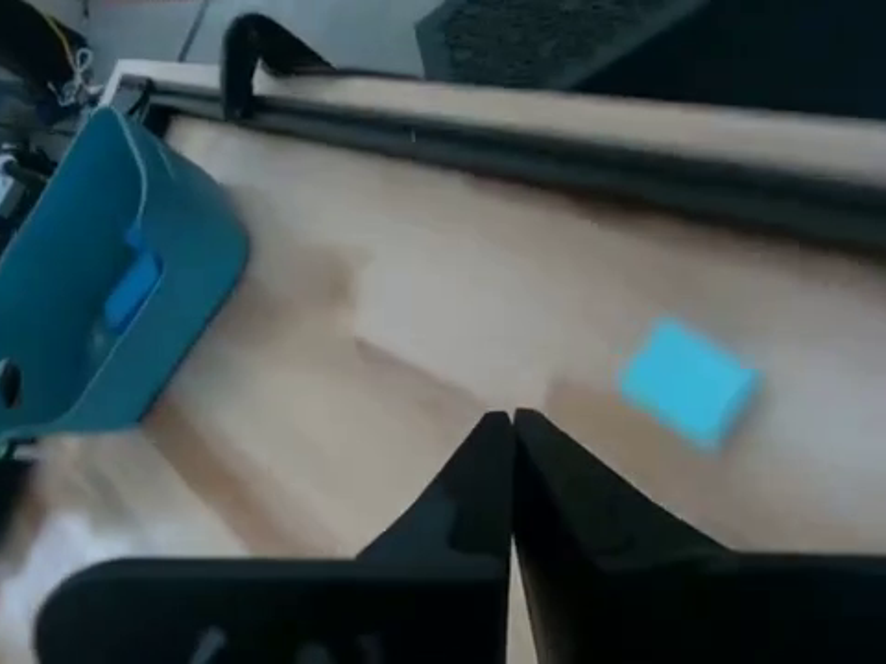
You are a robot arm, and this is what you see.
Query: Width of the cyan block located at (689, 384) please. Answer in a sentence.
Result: A gripper closing on the cyan block located at (689, 384) needs an opening of about 4.0 cm.
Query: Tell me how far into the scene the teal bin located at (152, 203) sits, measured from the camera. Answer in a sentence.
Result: From the lens, the teal bin located at (152, 203) is about 32.6 cm away.
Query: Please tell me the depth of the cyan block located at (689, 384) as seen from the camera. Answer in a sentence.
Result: The cyan block located at (689, 384) appears at a camera distance of 21.0 cm.
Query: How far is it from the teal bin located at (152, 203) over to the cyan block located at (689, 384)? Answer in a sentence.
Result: The teal bin located at (152, 203) and the cyan block located at (689, 384) are 28.8 cm apart.
